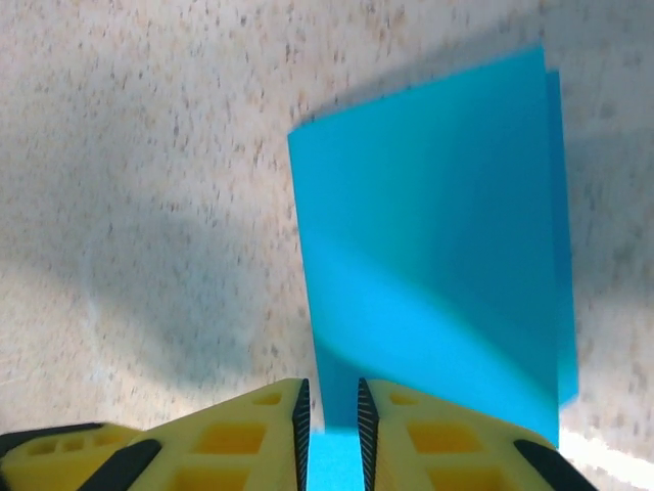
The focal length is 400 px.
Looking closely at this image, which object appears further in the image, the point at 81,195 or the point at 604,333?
the point at 81,195

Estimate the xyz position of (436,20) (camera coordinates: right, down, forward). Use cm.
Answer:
(3.4, -7.2, 12.5)

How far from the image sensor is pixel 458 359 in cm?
12.4

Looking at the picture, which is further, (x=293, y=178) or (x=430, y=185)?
(x=293, y=178)

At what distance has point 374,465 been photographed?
67 millimetres

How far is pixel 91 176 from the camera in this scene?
9.66 inches

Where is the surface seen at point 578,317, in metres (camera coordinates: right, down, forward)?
(0.073, 0.020, 0.116)

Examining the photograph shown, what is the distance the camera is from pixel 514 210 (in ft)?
0.355

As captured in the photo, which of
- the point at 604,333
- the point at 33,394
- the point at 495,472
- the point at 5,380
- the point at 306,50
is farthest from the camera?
the point at 5,380

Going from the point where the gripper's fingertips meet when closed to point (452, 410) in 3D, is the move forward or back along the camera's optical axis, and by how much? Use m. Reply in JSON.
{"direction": "back", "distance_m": 0.022}

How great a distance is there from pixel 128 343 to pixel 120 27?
183mm

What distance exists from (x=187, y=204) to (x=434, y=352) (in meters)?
0.140

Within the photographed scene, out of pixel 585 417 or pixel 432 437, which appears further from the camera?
pixel 585 417

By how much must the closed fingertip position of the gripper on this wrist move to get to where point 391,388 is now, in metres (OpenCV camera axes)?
(0.012, -0.006, -0.011)

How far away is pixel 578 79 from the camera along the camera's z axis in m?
0.108

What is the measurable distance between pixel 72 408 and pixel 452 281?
0.327 metres

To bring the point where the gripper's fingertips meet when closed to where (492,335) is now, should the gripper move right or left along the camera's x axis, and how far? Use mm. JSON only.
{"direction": "right", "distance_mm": 46}

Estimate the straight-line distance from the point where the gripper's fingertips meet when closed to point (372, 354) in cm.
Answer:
5.6

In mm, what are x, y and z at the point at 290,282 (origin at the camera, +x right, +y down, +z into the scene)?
(-16, 14, 173)

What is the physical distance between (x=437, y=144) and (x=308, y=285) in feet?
0.250

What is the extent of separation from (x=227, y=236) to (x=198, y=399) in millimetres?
98

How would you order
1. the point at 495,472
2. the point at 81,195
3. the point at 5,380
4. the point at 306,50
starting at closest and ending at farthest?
1. the point at 495,472
2. the point at 306,50
3. the point at 81,195
4. the point at 5,380

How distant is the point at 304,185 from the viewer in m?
0.156

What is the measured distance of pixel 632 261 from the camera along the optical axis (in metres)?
0.108

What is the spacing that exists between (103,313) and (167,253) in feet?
0.287

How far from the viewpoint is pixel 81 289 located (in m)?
0.275

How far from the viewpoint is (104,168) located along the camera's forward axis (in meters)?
0.236
